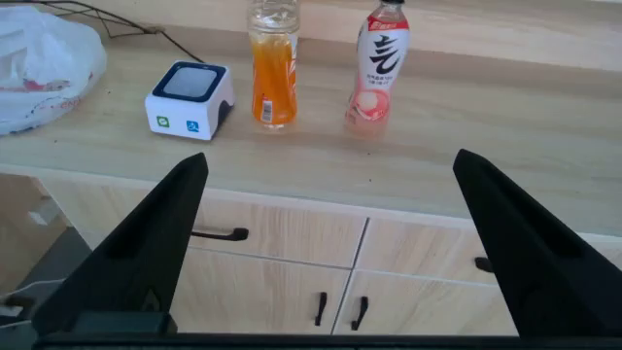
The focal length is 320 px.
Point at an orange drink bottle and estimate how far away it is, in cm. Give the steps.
Position in the image: (272, 66)
Endpoints: (254, 64), (295, 64)
Apparent size = 295 - 254 = 41 px
Actual size ≈ 5.6 cm
Depth = focal length × actual size / apparent size = 320 × 5.6 / 41 = 43.7 cm
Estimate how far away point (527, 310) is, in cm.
8.2
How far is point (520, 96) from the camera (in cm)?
62.8
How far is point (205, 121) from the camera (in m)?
0.448
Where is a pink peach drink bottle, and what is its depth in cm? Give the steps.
Position in the image: (378, 66)
Endpoints: (357, 62), (400, 69)
Apparent size = √((400 - 357)² + (69 - 62)²) = 44 px
Actual size ≈ 5.7 cm
Depth = focal length × actual size / apparent size = 320 × 5.7 / 44 = 41.5 cm
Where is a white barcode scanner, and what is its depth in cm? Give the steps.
Position in the image: (190, 100)
Endpoints: (151, 93), (232, 106)
Apparent size = √((232 - 151)² + (106 - 93)²) = 82 px
Actual size ≈ 12.0 cm
Depth = focal length × actual size / apparent size = 320 × 12.0 / 82 = 46.8 cm
